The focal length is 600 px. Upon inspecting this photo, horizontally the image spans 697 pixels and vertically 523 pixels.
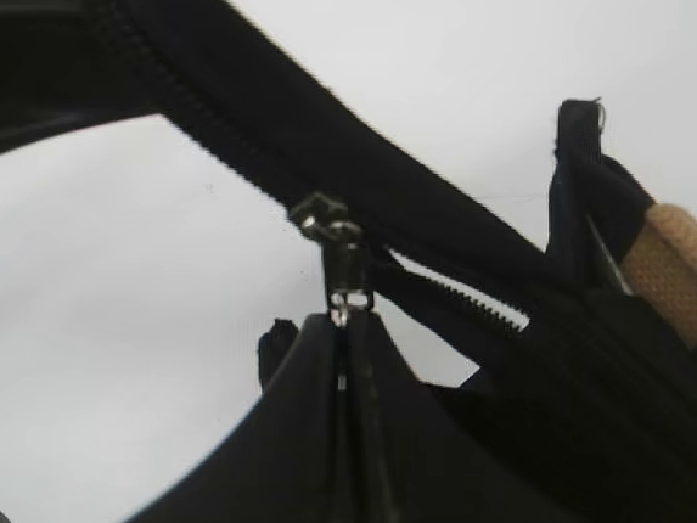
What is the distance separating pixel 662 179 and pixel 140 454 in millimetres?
322

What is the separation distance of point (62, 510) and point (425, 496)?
33.3 centimetres

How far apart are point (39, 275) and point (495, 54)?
0.36 meters

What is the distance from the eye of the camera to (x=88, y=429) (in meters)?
0.35

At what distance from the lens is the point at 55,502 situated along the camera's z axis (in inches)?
13.23

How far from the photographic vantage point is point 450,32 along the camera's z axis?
1.433ft

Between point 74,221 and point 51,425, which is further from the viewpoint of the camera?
point 74,221

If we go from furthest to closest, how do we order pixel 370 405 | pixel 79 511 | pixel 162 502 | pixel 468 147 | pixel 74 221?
pixel 74 221 → pixel 468 147 → pixel 79 511 → pixel 370 405 → pixel 162 502

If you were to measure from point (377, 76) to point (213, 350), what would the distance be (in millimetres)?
228

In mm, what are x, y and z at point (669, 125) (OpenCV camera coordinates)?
(183, -78, 340)

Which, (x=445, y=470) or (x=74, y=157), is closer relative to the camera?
(x=445, y=470)

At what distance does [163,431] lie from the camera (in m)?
0.34

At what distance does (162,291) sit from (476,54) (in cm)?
27.0

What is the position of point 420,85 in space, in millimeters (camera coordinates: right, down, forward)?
(51, -124, 417)

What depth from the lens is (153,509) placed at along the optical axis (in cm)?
6.3

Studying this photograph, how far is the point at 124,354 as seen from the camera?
14.76 inches

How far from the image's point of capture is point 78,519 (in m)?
0.33

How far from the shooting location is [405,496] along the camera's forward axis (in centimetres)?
6.4

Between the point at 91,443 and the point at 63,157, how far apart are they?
26.2cm

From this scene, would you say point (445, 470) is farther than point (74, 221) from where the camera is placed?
No

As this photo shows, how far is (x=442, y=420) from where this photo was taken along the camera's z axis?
0.08m

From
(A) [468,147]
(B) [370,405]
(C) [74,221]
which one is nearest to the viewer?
(B) [370,405]

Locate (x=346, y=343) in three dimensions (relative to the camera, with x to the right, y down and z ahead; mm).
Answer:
(0, 15, 106)
